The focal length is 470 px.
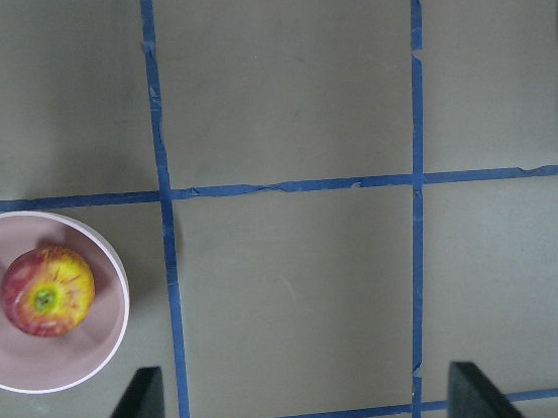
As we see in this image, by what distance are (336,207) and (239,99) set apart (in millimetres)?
134

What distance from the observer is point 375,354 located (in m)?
0.468

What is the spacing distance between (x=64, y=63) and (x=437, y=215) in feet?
1.191

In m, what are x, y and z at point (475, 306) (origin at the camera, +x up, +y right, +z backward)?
(-0.098, 0.197, -0.470)

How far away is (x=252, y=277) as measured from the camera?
1.448 feet

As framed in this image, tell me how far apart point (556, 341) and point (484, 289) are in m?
0.102

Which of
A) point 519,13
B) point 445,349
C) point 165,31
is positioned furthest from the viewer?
point 445,349

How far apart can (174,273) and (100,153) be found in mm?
127

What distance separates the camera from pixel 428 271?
45.8 centimetres

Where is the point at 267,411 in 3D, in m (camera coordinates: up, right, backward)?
(-0.202, -0.011, -0.467)

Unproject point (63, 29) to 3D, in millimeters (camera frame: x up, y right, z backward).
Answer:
(151, -182, -386)

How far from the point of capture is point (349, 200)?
0.438 metres

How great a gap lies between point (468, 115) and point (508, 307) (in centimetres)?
19.8

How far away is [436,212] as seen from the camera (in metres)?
0.449

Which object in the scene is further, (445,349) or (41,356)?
(445,349)

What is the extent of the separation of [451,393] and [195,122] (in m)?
0.324

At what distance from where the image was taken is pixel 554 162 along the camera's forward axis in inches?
17.80

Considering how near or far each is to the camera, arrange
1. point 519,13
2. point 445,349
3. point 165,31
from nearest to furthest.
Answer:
point 165,31 < point 519,13 < point 445,349

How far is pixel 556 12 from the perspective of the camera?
42.7 centimetres

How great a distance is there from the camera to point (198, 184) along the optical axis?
421 mm

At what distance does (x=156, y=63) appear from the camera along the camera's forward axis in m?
0.399

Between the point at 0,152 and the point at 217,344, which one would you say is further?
the point at 217,344
